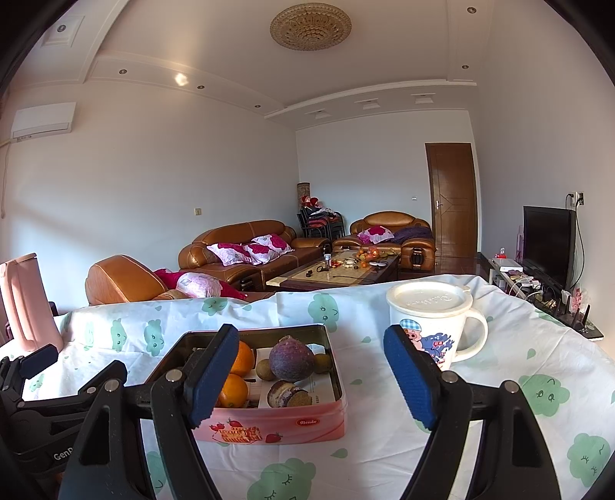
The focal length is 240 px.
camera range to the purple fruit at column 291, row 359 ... 0.8 feet
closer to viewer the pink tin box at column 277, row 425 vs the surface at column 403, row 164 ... the pink tin box at column 277, row 425
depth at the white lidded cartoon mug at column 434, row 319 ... 0.6 feet
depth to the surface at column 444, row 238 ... 12.4 feet
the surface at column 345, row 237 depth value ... 12.4 feet
